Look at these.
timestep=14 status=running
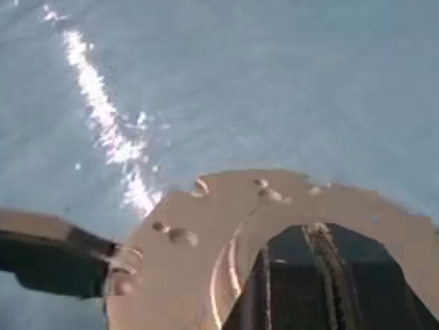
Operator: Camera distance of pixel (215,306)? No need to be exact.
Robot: 11 cm
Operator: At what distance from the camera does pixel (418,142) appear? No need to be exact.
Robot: 25 cm
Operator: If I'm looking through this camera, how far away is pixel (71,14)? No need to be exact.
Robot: 45 cm
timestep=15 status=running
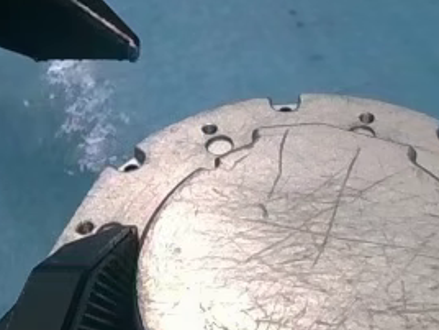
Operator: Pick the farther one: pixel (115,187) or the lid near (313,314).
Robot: Pixel (115,187)
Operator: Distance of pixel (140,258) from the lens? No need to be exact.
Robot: 10 cm
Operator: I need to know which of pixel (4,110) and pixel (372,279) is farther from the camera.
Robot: Pixel (4,110)
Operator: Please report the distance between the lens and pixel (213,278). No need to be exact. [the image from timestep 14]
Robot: 11 cm
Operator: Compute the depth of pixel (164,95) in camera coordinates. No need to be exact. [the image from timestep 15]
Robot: 20 cm
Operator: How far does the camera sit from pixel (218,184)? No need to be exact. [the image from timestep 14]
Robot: 13 cm
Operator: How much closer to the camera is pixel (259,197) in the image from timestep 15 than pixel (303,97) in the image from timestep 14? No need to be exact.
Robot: 18 cm
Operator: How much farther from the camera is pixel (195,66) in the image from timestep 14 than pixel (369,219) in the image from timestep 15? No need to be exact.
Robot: 24 cm
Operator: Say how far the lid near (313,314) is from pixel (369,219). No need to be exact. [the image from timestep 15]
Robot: 2 cm
